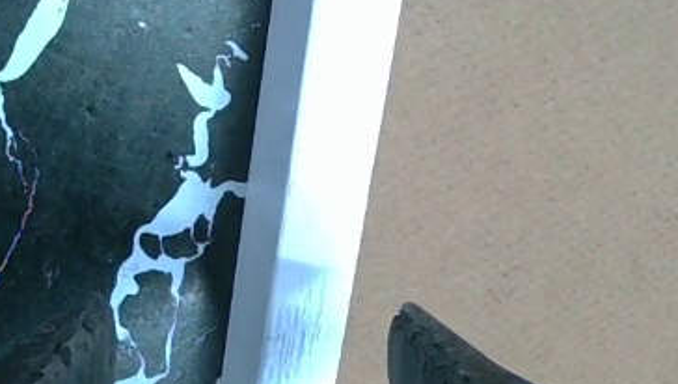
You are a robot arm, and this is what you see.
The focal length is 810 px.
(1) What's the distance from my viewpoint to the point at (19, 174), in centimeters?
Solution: 16.2 cm.
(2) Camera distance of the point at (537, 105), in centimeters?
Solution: 18.2 cm.
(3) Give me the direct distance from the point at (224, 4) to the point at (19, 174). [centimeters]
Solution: 5.6 cm.
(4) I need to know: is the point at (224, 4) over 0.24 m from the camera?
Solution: No.
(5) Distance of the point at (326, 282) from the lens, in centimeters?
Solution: 16.6 cm.
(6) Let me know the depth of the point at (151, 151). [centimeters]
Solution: 17.1 cm.
